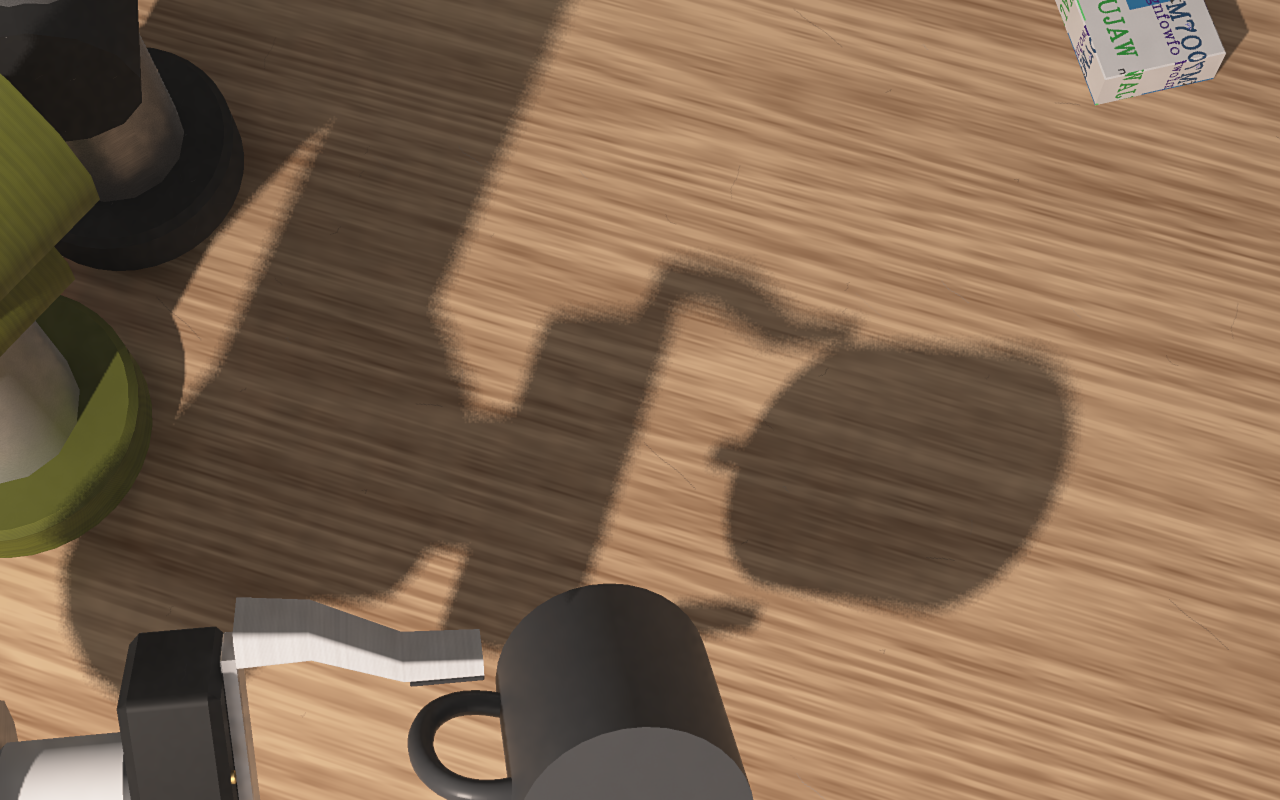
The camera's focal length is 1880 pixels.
<question>What's the as-the-crow-flies distance from the mug at x=596, y=708 to pixel x=655, y=178?
[1] 61.2 centimetres
[2] 88.4 centimetres
[3] 42.3 centimetres</question>
<answer>[3] 42.3 centimetres</answer>
<question>What's the as-the-crow-flies distance from pixel x=5, y=742 to pixel x=585, y=465?
[1] 68.3 centimetres
[2] 34.7 centimetres
[3] 264.2 centimetres
[4] 134.3 centimetres</question>
<answer>[2] 34.7 centimetres</answer>
<question>What's the as-the-crow-flies distance from pixel x=123, y=486 to pixel x=2, y=501?
[1] 8.8 centimetres
[2] 5.9 centimetres</question>
<answer>[2] 5.9 centimetres</answer>
<question>What's the as-the-crow-flies distance from pixel x=553, y=570 to pixel x=406, y=237?
[1] 20.5 centimetres
[2] 5.4 centimetres
[3] 10.5 centimetres</question>
<answer>[1] 20.5 centimetres</answer>
<question>Judge whether pixel x=553, y=570 lies more than 46 centimetres away from the camera.
[1] Yes
[2] No</question>
<answer>[1] Yes</answer>
